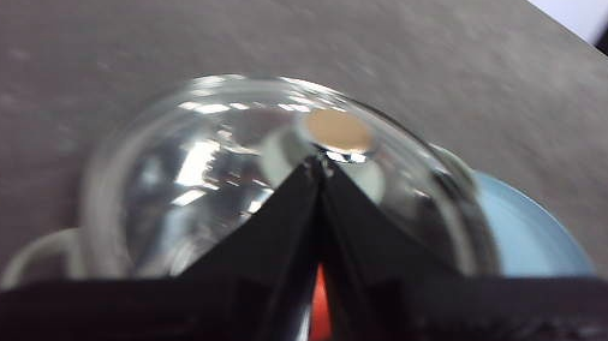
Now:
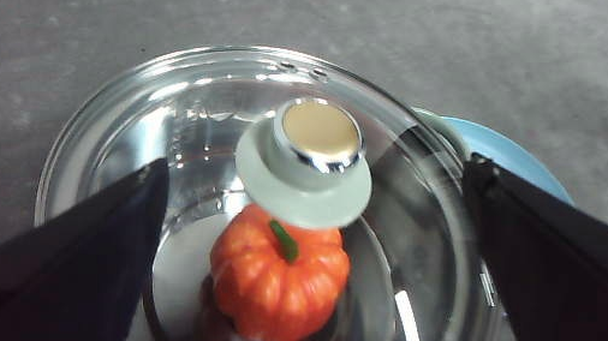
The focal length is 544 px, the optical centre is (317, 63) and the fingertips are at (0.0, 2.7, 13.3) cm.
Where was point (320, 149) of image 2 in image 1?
[338, 146]
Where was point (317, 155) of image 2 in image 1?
[335, 149]
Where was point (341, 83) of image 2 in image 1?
[359, 111]
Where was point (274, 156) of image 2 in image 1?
[296, 153]
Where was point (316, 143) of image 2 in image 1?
[334, 140]
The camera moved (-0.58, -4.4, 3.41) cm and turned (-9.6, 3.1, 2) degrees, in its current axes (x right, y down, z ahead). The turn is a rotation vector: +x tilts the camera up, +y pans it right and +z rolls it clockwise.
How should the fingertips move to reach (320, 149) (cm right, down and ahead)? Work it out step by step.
Same point in image 1: (338, 146)
Lens distortion: small
Without the rotation = (338, 146) rotated by (9.6, -3.1, -2) degrees = (310, 54)
Parallax in y = 54 - 149 = -95 px
Pixels from centre = 54 - 63 = -9 px
Depth = (focal length * move down - pixels from centre * move ahead) / parallax = (544 * (-4.4) - (-9) * 3.41) / (-95) = (-2393.6 - (-30.69)) / (-95) = -2362.91 / (-95) = 24.9 cm
Right of the camera = (x - centre x) * depth / focal length = (320 - 317) * 24.9 / 544 = 0.1 cm
Down from the camera = (y - centre y) * depth / focal length = (149 - 63) * 24.9 / 544 = 3.9 cm
Offset = (right, down, depth) - fingertips = (0.1, 3.9, 24.9) - (0.0, 2.7, 13.3) = (0.1, 1.2, 11.6) cm
Would closing now pinch that exact spot? no
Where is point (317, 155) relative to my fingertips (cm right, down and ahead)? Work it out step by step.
Same point in image 1: (335, 149)
Lens distortion: small
Without the rotation = (335, 149) rotated by (9.6, -3.1, -2) degrees = (307, 57)
Parallax in y = 57 - 155 = -98 px
Pixels from centre = 57 - 63 = -6 px
Depth = (focal length * move down - pixels from centre * move ahead) / parallax = (544 * (-4.4) - (-6) * 3.41) / (-98) = (-2393.6 - (-20.46)) / (-98) = -2373.14 / (-98) = 24.2 cm
Right of the camera = (x - centre x) * depth / focal length = (317 - 317) * 24.2 / 544 = 0.0 cm
Down from the camera = (y - centre y) * depth / focal length = (155 - 63) * 24.2 / 544 = 4.1 cm
Offset = (right, down, depth) - fingertips = (0.0, 4.1, 24.2) - (0.0, 2.7, 13.3) = (0.0, 1.4, 10.9) cm
Would closing now pinch that exact spot? no
